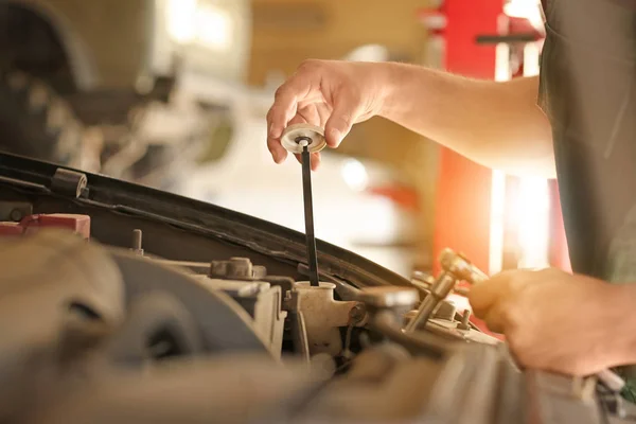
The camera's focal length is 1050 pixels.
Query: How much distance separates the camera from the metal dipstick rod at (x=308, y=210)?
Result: 1.222 m.
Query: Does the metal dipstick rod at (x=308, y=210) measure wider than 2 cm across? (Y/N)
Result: N.
